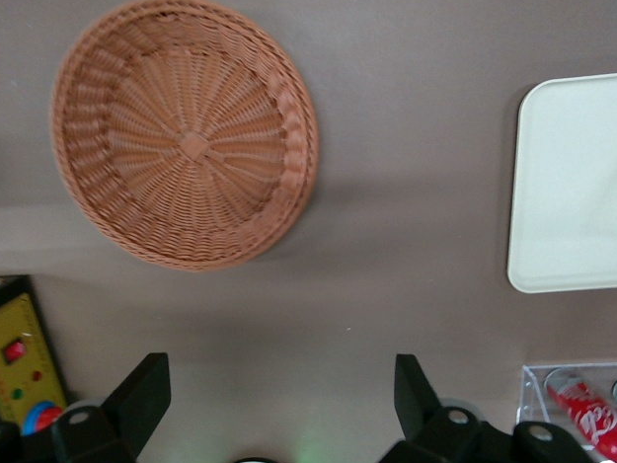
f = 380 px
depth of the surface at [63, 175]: 43.4 centimeters.
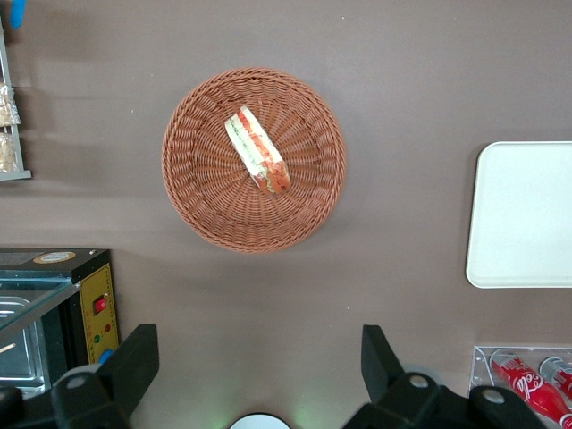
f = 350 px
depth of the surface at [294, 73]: 57.2 centimeters.
